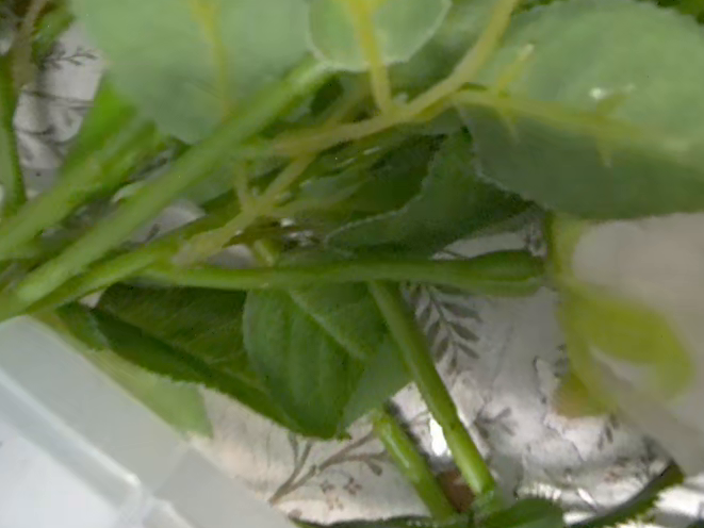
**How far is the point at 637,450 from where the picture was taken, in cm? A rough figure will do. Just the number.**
16

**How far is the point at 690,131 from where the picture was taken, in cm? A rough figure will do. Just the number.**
9

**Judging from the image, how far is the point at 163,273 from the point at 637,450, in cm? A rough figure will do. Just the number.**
11

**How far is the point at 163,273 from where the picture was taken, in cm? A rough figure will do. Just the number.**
15

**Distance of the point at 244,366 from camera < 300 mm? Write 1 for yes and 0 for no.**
1

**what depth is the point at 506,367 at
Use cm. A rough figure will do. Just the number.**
16

